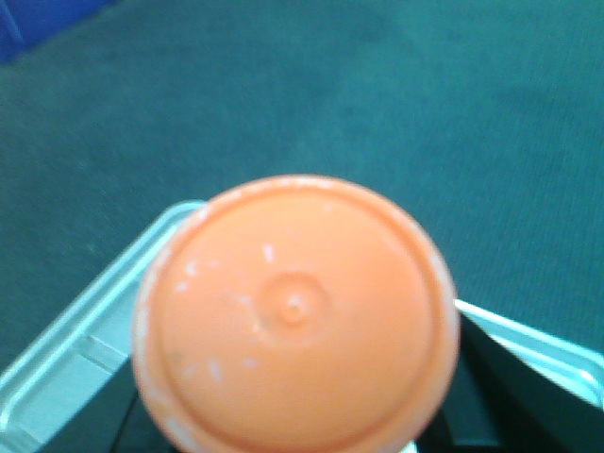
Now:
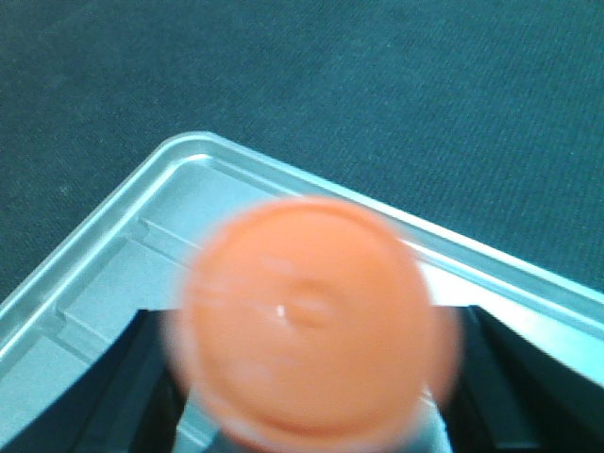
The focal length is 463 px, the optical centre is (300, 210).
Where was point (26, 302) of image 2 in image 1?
[64, 329]
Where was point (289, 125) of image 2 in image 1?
hidden
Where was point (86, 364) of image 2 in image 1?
[109, 373]
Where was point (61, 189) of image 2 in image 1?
[89, 246]
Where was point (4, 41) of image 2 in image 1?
[41, 133]
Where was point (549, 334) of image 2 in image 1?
hidden
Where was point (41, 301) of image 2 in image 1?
[74, 328]
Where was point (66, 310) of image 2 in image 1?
[93, 335]
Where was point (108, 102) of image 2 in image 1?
[124, 180]
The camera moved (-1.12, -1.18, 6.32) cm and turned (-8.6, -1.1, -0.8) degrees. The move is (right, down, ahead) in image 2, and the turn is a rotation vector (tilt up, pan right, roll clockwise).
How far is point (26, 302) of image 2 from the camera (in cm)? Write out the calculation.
Same point in image 1: (64, 329)
Lens distortion: small
With the camera's turn undone = (64, 329) rotated by (8.6, 1.1, 0.8) degrees = (80, 253)
Parallax in x = 80 - 26 = 54 px
Pixels from centre = 80 - 300 = -220 px
Depth = (focal length · move right - pixels from centre · move ahead) / parallax = (463 · (-1.12) - (-220) · 6.32) / 54 = (-518.56 - (-1390.4)) / 54 = 871.84 / 54 = 16.1 cm
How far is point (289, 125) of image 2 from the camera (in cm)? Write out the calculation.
Same point in image 1: hidden, so can't triangulate
Depth by eye ≈ 21.6 cm
